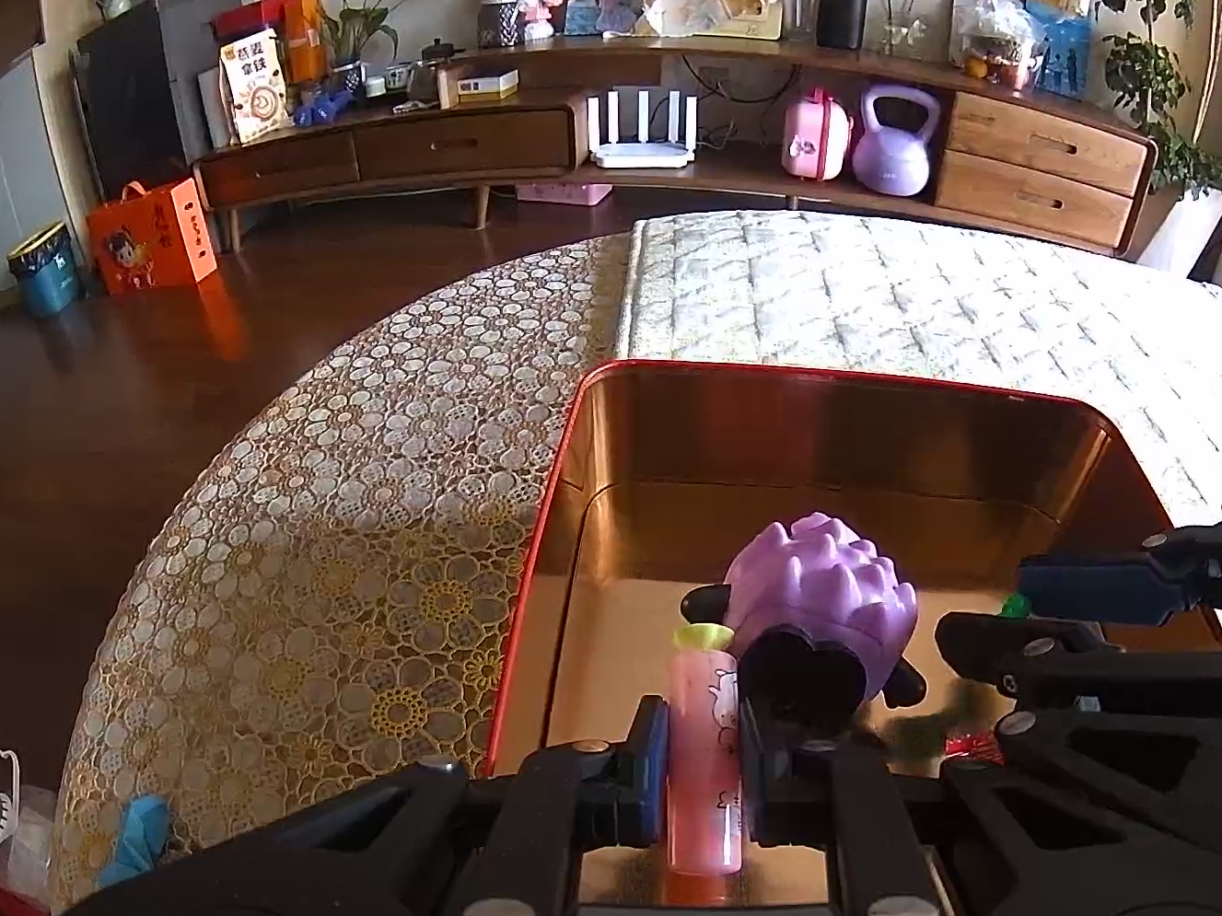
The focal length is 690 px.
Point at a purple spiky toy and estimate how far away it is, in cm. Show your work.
Pixel: (813, 576)
Opposite edges: (729, 567), (913, 631)
Apparent size = √((913 − 729)² + (631 − 567)²) = 195 px
Physical size ≈ 5.0 cm
Distance from the camera = focal length × physical size / apparent size = 690 × 5.0 / 195 = 17.7 cm
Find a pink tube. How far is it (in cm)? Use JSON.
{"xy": [701, 672], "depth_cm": 15.7}
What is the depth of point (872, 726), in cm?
19.6
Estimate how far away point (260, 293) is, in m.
1.402
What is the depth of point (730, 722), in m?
0.147
